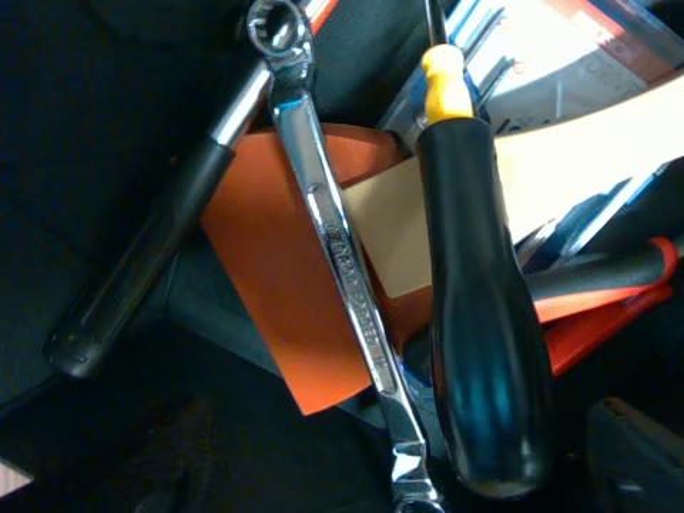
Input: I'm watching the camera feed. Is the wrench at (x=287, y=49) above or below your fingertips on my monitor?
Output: Above
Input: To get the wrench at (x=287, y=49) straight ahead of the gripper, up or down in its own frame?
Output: Up
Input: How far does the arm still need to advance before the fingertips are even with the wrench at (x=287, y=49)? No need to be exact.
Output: Roughly 7 cm
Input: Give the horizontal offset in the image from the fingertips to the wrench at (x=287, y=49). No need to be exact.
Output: 3 cm to the left
